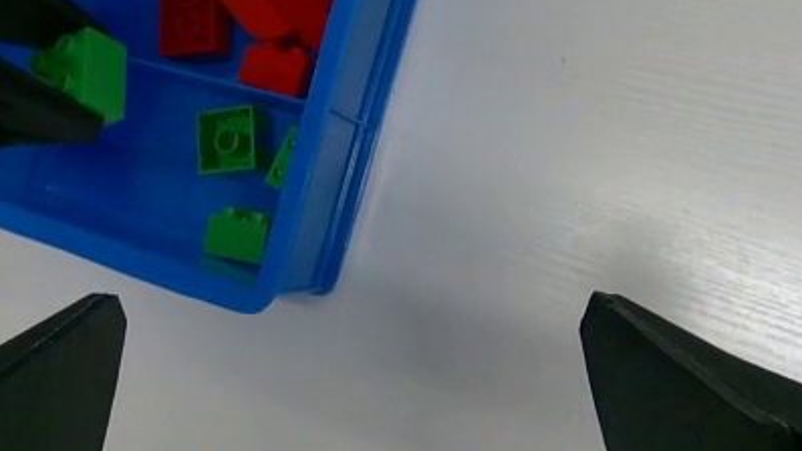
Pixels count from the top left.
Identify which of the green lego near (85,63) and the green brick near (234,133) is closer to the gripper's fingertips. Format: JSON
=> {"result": "green lego"}
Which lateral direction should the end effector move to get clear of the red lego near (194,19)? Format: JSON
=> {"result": "right"}
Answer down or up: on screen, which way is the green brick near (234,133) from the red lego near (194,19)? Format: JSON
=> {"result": "down"}
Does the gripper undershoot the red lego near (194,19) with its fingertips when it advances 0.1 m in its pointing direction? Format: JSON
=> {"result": true}
